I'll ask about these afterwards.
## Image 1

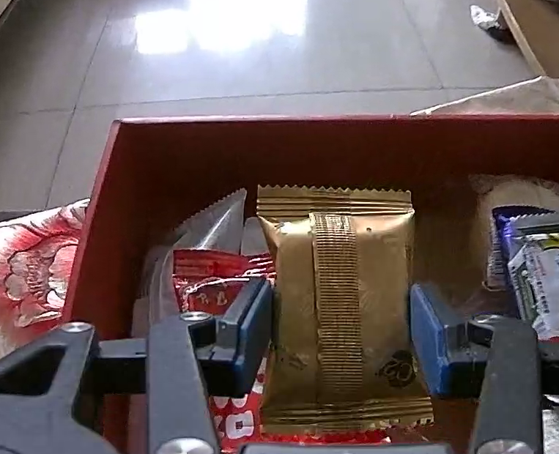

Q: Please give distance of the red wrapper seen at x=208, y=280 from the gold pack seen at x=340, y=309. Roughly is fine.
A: 76 mm
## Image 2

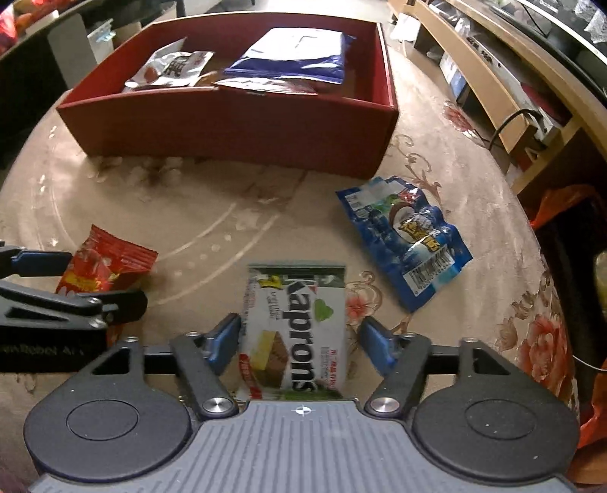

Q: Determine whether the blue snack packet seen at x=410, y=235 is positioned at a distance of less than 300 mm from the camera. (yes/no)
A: Yes
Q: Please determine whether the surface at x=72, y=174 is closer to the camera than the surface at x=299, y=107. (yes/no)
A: No
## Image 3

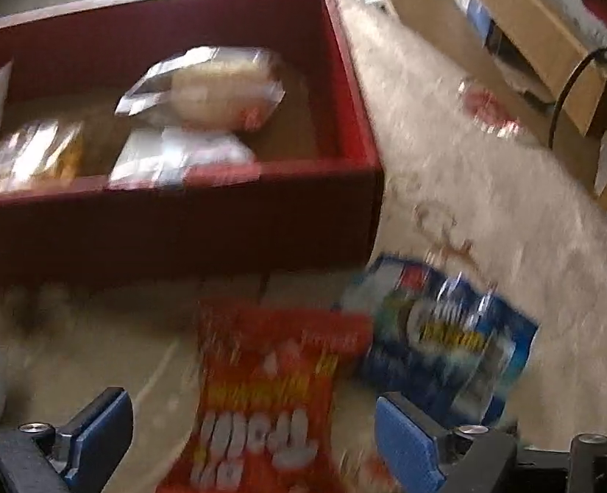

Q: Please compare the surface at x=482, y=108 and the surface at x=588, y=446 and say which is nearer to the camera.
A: The surface at x=588, y=446
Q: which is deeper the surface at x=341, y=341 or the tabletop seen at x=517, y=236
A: The tabletop seen at x=517, y=236
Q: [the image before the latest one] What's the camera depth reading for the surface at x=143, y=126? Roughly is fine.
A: 171 mm
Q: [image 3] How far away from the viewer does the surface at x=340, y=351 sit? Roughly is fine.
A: 209 mm
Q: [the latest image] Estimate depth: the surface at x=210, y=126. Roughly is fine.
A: 279 mm
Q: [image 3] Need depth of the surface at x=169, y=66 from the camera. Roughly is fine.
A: 274 mm
